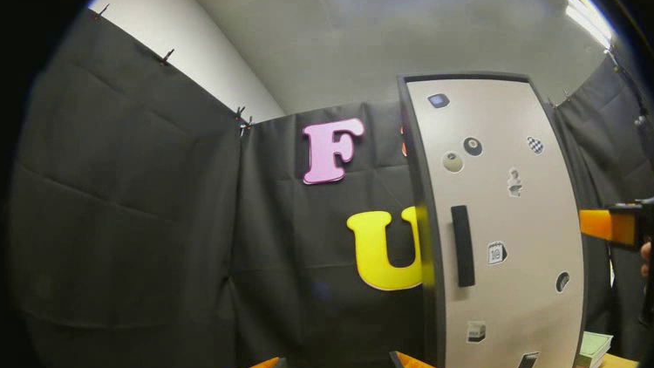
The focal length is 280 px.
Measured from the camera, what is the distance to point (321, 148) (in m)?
1.104

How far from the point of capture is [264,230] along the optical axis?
1.040 metres

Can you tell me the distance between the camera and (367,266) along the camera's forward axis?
89.7cm

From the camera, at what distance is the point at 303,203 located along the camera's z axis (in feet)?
3.391

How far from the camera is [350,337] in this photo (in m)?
0.822

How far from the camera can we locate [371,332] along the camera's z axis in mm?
812

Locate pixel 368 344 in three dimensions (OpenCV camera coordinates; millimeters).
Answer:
(142, 624, 800)

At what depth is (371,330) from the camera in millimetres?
815

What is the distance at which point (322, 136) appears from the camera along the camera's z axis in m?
1.117

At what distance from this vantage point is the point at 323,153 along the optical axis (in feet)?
3.592

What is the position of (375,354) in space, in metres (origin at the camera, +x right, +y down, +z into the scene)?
(0.168, 0.665, 0.784)

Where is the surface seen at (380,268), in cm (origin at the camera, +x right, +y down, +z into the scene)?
(18.2, 31.9, 88.5)
